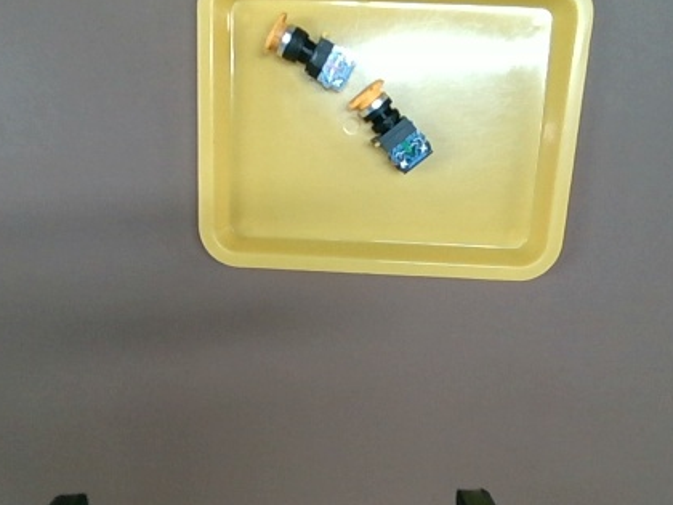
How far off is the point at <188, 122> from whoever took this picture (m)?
0.580 m
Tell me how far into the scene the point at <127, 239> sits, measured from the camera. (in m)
0.604 m
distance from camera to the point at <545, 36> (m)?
0.557 m
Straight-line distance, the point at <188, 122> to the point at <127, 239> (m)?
0.130 m
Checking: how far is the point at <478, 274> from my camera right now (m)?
0.580 m
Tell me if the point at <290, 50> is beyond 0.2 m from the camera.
yes
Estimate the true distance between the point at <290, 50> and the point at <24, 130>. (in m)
0.268 m
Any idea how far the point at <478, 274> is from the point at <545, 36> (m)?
0.219 m
